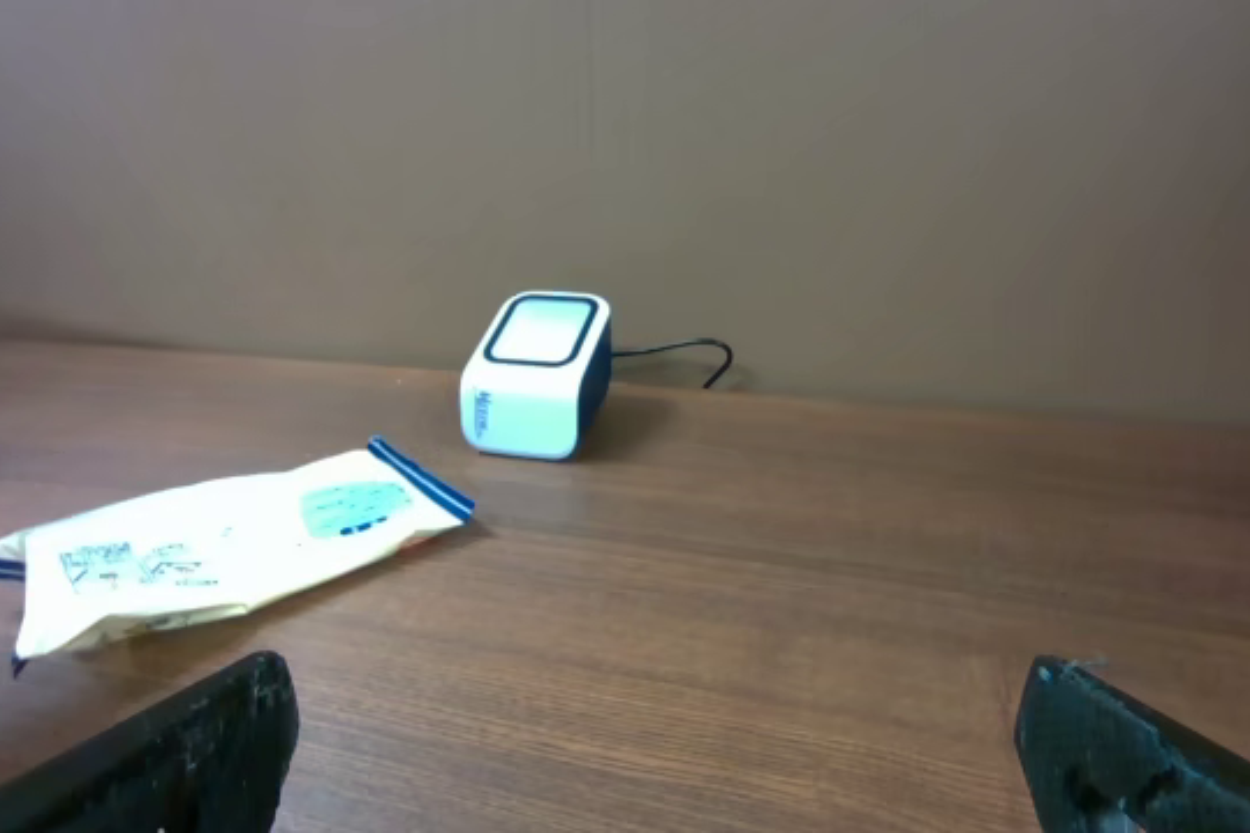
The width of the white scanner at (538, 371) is 10.5 cm.
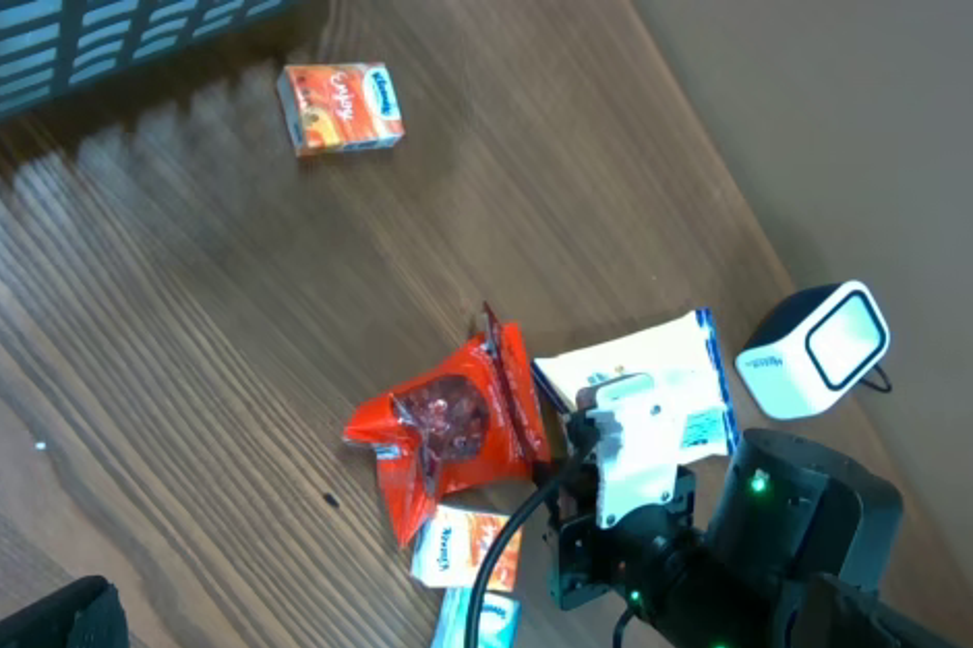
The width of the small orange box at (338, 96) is 7.5 cm.
